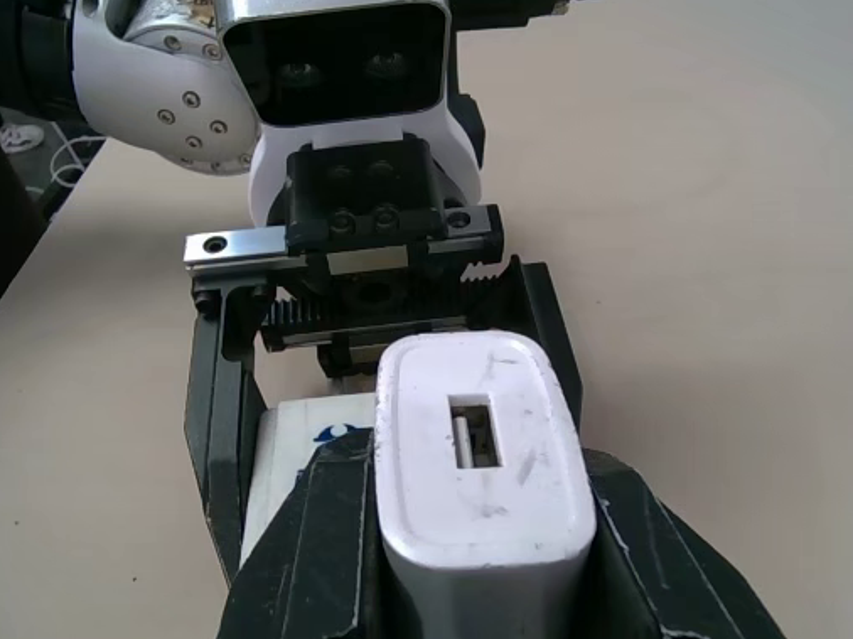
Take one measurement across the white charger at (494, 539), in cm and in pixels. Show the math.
Physical size ≈ 2.1 cm
Endpoints: (385, 548), (593, 532)
Size in the image = √((593 − 385)² + (548 − 532)²) = 209 px
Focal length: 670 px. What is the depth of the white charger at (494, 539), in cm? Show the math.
Depth = focal length × physical size ÷ size in the image = 670 × 2.1 ÷ 209 = 6.7 cm
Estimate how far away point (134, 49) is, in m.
0.216
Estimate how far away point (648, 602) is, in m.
0.062
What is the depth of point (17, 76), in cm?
22.8
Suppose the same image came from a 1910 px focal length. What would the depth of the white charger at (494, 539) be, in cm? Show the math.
Depth = focal length × physical size ÷ size in the image = 1910 × 2.1 ÷ 209 = 19.2 cm
